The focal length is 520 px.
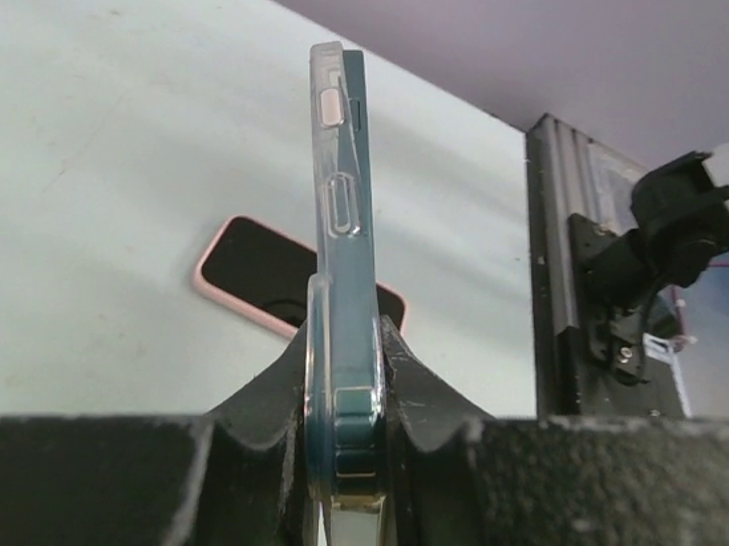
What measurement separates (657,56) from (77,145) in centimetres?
66.0

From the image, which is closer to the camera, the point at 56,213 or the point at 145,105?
the point at 56,213

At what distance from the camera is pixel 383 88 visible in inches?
23.66

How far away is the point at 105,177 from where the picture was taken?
365mm

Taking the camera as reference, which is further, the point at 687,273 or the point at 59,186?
the point at 687,273

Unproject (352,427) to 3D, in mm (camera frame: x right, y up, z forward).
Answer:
(-2, -25, 86)

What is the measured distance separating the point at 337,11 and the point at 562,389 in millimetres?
530

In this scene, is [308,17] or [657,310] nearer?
[657,310]

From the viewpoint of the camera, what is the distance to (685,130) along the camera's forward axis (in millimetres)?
702

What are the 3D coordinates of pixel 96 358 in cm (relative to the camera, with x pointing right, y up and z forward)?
(-15.3, -4.8, 29.2)

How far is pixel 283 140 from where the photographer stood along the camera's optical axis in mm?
470

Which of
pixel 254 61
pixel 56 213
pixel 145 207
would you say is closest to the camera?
pixel 56 213

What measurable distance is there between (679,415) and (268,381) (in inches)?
19.21

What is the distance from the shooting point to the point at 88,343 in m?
0.295

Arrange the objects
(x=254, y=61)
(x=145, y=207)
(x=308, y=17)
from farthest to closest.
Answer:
(x=308, y=17) > (x=254, y=61) > (x=145, y=207)

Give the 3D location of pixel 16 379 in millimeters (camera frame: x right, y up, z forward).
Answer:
(-183, -56, 269)

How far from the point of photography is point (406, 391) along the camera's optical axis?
0.091 metres

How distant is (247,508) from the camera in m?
0.050

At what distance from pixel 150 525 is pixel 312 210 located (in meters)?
0.409

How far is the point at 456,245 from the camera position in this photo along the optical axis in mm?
485

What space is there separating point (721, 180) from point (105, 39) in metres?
0.537

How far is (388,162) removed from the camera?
51.8cm
